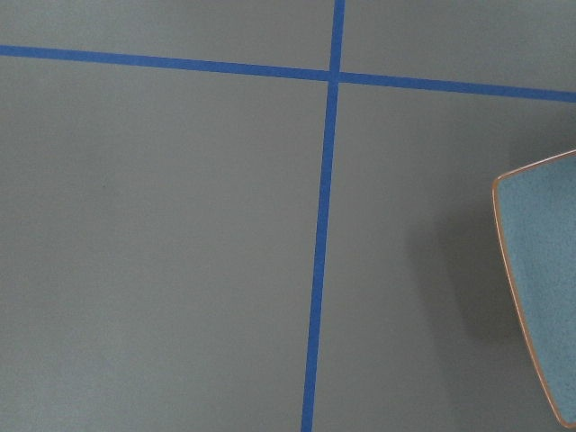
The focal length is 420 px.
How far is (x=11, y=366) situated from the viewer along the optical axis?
0.39m

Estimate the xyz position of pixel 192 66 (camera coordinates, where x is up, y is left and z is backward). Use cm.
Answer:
(14.4, 9.1, -39.7)

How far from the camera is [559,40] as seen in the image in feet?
1.31

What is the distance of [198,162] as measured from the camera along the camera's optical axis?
0.40 m

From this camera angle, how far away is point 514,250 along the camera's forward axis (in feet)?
1.08

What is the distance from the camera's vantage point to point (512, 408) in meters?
0.39

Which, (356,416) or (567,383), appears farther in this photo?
(356,416)

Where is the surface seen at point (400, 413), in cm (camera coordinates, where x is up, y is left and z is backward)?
(-18.3, -10.5, -38.9)

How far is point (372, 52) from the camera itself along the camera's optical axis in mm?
399

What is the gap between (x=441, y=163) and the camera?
1.298 feet

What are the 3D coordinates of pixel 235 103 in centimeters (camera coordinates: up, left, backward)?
(10.9, 5.0, -39.7)

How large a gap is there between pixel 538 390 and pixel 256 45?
420 millimetres

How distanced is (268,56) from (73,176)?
217 millimetres

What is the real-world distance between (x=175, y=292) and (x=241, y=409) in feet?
0.41

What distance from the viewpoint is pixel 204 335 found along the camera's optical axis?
0.39m

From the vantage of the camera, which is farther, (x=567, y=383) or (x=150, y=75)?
(x=150, y=75)

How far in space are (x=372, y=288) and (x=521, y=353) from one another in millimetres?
153

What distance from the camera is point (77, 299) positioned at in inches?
15.37

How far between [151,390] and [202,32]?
0.34m

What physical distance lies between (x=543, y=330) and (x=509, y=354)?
72mm

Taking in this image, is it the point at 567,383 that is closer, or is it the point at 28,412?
the point at 567,383
